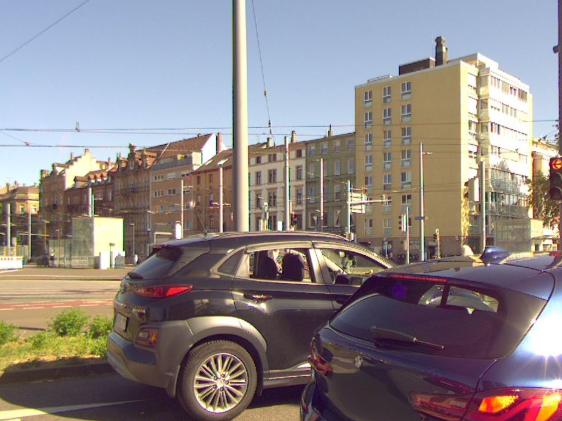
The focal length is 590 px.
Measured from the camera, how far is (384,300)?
10.1 ft

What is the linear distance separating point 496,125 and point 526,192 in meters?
9.53

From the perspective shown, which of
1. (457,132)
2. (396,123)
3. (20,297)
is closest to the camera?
(20,297)

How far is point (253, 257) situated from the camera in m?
6.67

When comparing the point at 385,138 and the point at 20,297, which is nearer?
the point at 20,297

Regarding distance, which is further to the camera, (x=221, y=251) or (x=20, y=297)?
(x=20, y=297)

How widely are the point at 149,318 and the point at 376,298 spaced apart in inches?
93.9

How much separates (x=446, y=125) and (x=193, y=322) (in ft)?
225

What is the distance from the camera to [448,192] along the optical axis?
226 ft

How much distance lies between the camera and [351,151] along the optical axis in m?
79.6

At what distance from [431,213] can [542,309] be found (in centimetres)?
7004

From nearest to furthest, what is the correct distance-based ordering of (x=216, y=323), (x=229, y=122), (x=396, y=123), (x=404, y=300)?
(x=404, y=300) < (x=216, y=323) < (x=229, y=122) < (x=396, y=123)

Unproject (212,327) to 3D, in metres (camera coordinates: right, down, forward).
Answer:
(-0.56, 0.93, 4.89)

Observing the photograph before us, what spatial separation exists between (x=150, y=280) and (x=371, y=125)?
244 ft

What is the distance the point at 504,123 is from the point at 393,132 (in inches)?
556

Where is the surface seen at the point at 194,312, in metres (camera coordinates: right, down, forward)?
(-0.71, 0.80, 4.86)

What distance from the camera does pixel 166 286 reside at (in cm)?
488

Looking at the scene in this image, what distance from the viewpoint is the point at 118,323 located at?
528cm

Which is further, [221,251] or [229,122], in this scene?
[229,122]

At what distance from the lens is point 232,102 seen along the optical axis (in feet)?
32.4

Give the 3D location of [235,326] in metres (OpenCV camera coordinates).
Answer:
(-0.38, 0.92, 4.94)

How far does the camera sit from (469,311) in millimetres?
2912

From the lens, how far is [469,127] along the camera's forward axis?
70.8 metres
